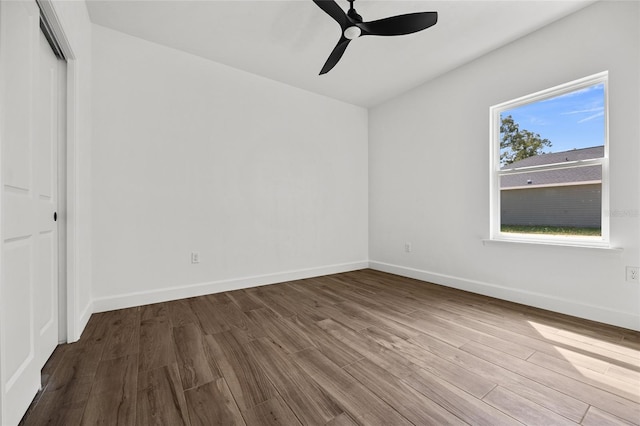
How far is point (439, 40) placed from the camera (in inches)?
100

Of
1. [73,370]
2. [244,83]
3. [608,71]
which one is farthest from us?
[244,83]

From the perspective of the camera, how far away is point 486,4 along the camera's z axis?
6.93ft

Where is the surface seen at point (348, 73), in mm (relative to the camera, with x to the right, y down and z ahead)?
(348, -1705, 3172)

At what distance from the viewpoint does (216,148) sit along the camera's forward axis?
2.91 meters

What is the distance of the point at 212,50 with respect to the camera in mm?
2729

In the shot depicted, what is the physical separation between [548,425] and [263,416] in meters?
1.20

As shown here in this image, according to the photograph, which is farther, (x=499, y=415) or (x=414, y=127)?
(x=414, y=127)

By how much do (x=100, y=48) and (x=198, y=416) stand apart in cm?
307

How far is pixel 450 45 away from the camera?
2633 millimetres

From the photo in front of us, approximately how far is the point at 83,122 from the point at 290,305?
90.6 inches

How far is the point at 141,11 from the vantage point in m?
2.20

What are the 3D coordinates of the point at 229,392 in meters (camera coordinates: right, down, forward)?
(-0.45, 0.89, 1.29)

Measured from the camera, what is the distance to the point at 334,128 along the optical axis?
12.8 feet

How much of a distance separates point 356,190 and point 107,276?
3231 millimetres

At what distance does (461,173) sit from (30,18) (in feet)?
11.8

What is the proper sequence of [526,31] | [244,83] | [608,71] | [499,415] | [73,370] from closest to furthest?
[499,415] → [73,370] → [608,71] → [526,31] → [244,83]

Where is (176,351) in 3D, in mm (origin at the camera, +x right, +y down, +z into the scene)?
(-928, 895, 1678)

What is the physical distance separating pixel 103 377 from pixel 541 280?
3.40 m

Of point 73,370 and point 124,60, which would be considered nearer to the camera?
point 73,370

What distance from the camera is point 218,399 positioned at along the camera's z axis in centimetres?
124

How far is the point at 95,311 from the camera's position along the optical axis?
7.55 ft
